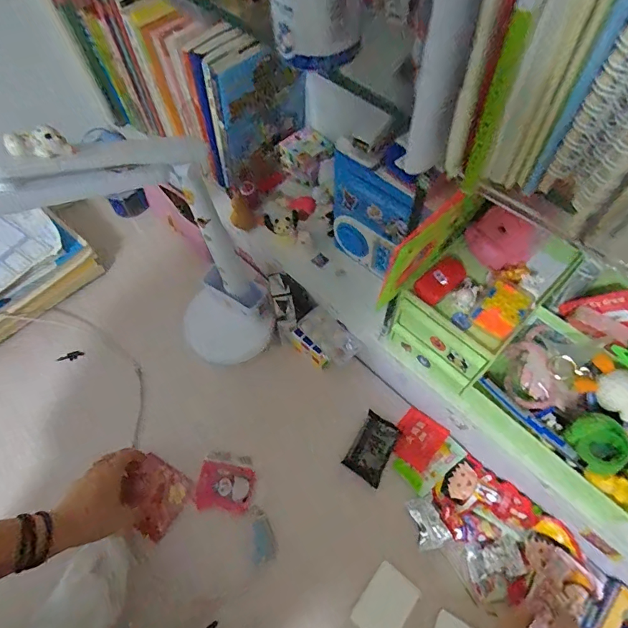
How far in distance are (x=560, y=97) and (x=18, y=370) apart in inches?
29.85

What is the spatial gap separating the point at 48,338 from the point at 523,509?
0.72 metres

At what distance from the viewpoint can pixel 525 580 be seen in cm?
47.6

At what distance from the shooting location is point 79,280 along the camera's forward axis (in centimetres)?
68.9

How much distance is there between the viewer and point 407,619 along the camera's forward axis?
47.5cm

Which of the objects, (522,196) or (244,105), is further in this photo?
(244,105)

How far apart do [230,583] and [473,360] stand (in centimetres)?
38.5

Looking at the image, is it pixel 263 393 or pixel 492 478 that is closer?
pixel 492 478

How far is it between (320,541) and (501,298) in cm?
36.5

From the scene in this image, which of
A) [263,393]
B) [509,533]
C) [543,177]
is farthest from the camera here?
[263,393]

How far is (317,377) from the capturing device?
0.84m

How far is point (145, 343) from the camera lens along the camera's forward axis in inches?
27.81

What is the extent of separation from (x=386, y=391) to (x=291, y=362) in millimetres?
202

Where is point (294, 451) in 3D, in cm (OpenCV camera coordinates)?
(-3.9, 27.4, 84.4)

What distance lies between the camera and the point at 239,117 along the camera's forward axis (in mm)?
533

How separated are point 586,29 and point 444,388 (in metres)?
0.38

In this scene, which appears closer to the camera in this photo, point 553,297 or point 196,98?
point 553,297

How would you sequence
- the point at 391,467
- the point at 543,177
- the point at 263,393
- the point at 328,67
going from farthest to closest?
the point at 263,393 > the point at 391,467 > the point at 328,67 > the point at 543,177

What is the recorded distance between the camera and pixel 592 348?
0.42 metres

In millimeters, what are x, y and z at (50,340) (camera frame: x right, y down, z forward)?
(-415, 42, 664)

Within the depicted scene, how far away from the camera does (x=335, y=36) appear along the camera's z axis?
0.27 m

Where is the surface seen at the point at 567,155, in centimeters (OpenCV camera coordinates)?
(12.2, -7.6, 20.2)

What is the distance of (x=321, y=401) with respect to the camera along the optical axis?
84.8 cm
